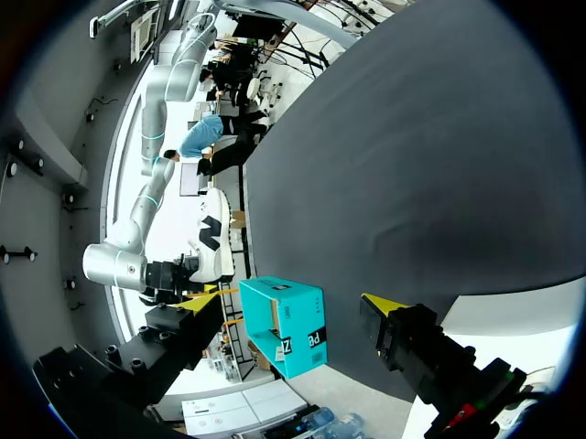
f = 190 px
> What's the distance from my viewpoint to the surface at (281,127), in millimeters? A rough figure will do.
743 mm.
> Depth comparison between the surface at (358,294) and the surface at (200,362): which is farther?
The surface at (200,362).
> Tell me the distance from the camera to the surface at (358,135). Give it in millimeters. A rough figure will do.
415 mm.
